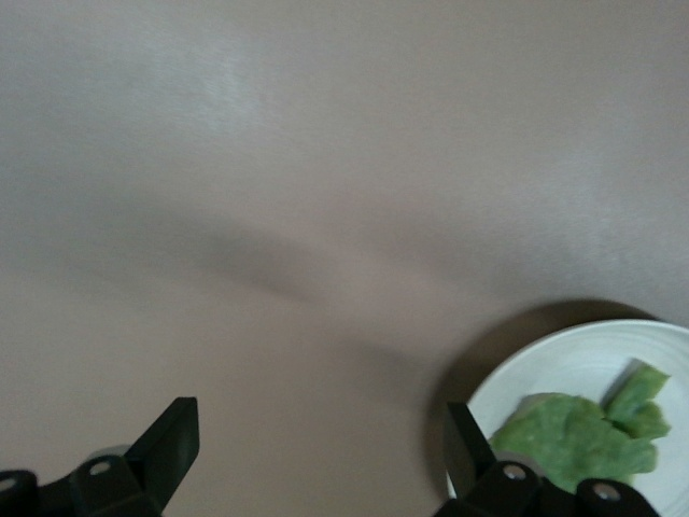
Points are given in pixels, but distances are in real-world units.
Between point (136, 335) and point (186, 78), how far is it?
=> approx. 168 mm
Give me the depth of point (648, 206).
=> approx. 247 mm
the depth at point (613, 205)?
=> approx. 248 mm
